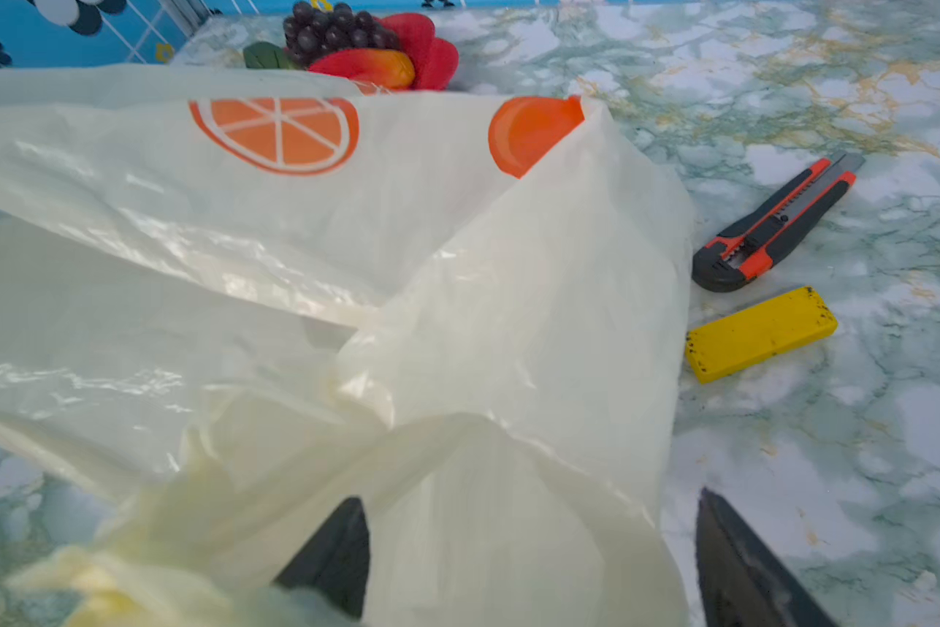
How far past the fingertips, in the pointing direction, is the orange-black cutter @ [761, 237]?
24.1 centimeters more.

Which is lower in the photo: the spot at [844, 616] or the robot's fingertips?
In the photo, the spot at [844, 616] appears lower than the robot's fingertips.

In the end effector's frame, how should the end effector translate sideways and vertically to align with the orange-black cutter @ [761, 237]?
Shift 16.3 centimeters right and 6.3 centimeters down.

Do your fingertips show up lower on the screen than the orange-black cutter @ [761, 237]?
Yes.

